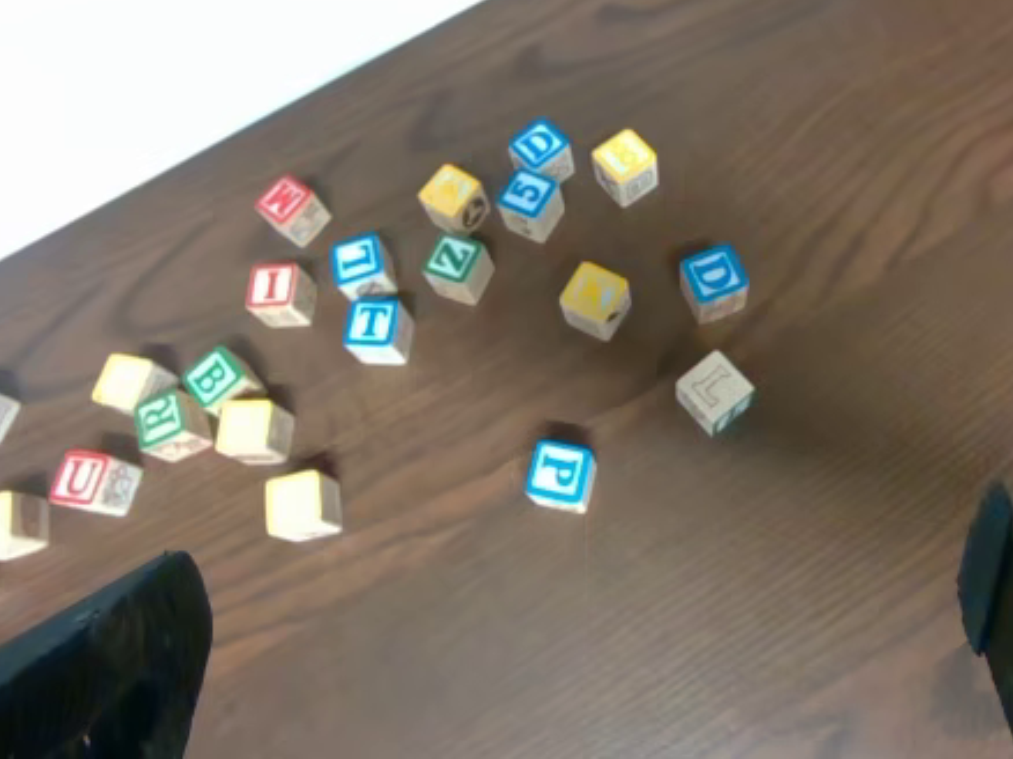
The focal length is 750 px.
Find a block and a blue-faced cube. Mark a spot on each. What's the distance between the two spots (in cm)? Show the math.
Block: pixel (301, 496), depth: about 40.6 cm
Blue-faced cube: pixel (565, 468), depth: about 39.3 cm
Gap across the image: about 14.4 cm
Depth gap = 40.6 - 39.3 = 1.3 cm
Distance = sqrt(gap across the image^2 + depth gap^2) = sqrt(14.4^2 + 1.3^2) = 14.5 cm
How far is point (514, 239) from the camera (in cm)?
48.7
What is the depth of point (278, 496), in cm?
40.7
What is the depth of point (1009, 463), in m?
0.394
